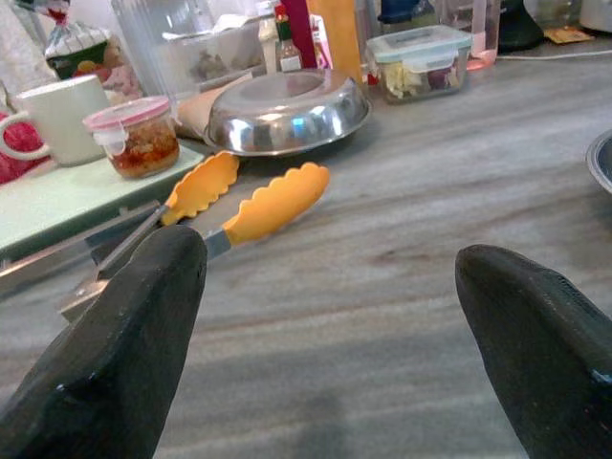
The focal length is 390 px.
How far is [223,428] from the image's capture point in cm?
15.3

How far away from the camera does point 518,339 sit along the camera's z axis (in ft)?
0.241

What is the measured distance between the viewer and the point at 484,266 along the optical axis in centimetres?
8.6

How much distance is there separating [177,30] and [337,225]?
1.820 feet

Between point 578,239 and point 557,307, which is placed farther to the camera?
point 578,239

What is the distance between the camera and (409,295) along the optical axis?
0.629 feet

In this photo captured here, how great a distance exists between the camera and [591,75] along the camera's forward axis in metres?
0.409

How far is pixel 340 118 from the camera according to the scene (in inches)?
13.42

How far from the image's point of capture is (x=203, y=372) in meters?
0.178

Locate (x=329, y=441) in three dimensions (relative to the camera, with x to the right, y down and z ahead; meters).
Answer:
(0.007, 0.077, 0.141)

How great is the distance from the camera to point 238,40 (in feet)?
1.973

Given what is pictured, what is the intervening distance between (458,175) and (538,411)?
23.4cm

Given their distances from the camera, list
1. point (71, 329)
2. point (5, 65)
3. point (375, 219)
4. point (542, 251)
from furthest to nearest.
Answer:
1. point (5, 65)
2. point (375, 219)
3. point (542, 251)
4. point (71, 329)

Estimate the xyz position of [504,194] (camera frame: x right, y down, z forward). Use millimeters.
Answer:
(125, -22, 249)

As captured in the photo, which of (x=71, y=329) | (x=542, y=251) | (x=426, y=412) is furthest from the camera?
(x=542, y=251)

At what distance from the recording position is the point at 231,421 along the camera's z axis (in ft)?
0.509

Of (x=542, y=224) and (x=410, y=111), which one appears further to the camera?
(x=410, y=111)

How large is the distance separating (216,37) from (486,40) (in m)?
0.382

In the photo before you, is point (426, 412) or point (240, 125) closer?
point (426, 412)

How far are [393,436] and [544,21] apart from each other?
0.662 meters

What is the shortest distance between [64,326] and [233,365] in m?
0.119

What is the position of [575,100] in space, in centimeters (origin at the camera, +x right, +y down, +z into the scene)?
(24.8, -12.0, 36.0)

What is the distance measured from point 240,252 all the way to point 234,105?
0.170 meters
